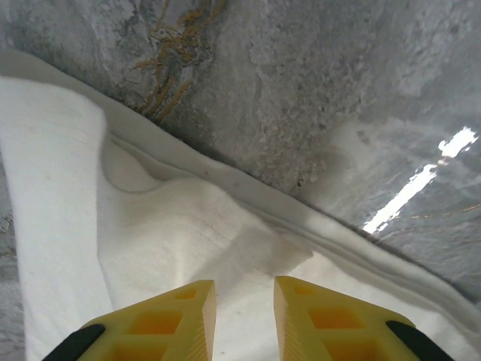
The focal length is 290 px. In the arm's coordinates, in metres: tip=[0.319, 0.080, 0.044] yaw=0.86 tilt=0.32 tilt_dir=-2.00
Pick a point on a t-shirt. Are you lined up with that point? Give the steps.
T-shirt: at (189, 249)
Going straight down, the gripper lands at: (260, 248)
Gap right in the image ≈ -0.028 m
Gap up in the image ≈ -0.003 m
Image right, in the arm's axes = (cos(yaw), sin(yaw)) = (cos(0.86), sin(0.86)) = (0.652, 0.758)
Image up, in the arm's axes = (-sin(yaw), cos(yaw)) = (-0.758, 0.652)
Move = gap right * image right + gap up * image up = -0.028 * (0.652, 0.758) + (-0.003) * (-0.758, 0.652) = (-0.016, -0.023) m
Target = tip + move = (0.319, 0.080) + (-0.016, -0.023) = (0.303, 0.057) m
Length of the move = sqrt((-0.016)^2 + (-0.023)^2) = 0.028 m
Lined up (within 0.02 m)? 0.028 >= 0.02, so no
